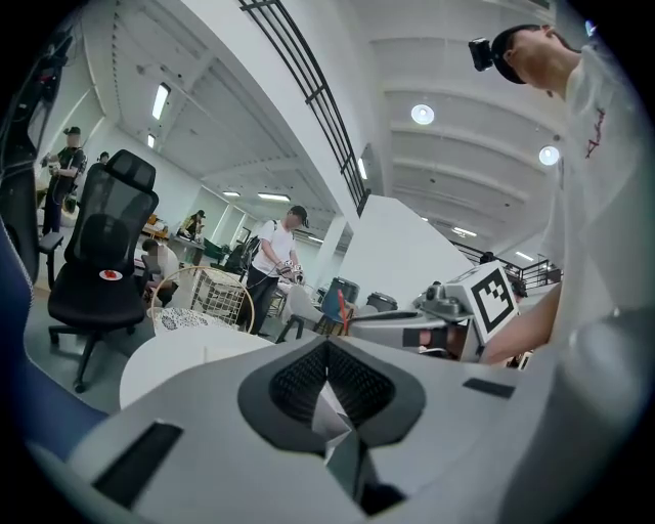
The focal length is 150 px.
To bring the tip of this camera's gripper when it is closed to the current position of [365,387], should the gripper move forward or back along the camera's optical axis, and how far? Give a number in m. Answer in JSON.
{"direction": "back", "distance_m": 0.040}

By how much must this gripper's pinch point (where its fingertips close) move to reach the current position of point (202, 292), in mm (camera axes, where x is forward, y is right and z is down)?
(1361, -1442, 307)

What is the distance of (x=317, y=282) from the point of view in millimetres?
3200

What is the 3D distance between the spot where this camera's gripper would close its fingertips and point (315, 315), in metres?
1.50

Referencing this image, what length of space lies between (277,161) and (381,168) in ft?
11.64

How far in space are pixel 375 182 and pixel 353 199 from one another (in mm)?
2302

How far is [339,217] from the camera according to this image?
341.0 centimetres

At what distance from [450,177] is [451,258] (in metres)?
3.46

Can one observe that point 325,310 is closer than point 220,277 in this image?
No

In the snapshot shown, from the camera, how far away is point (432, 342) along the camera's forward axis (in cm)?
13.6

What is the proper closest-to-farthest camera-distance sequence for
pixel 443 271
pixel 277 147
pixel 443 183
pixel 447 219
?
pixel 277 147 → pixel 443 271 → pixel 443 183 → pixel 447 219

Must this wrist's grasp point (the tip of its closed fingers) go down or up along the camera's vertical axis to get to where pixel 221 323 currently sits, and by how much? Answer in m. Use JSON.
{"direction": "down", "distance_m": 0.306}

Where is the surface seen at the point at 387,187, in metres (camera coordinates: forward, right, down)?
(5.634, 2.401, -2.932)

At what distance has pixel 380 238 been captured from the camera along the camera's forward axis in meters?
3.81

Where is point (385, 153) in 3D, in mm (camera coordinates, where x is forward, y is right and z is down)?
(4298, 1899, -3544)

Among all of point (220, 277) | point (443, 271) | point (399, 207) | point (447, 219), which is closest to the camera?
point (220, 277)

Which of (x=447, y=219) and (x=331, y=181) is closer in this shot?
(x=331, y=181)

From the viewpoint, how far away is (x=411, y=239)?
11.649 feet

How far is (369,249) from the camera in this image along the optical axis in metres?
3.83

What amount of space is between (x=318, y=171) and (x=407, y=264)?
2.83 metres

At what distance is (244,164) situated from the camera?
117.72 inches

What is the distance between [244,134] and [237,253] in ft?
8.53

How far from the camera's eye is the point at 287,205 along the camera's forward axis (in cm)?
467.2

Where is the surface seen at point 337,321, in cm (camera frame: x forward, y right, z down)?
(247.0, 16.4, 102.0)

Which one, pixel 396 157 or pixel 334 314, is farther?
pixel 396 157

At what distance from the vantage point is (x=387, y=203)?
3994mm

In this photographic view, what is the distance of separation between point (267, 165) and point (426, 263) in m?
4.06
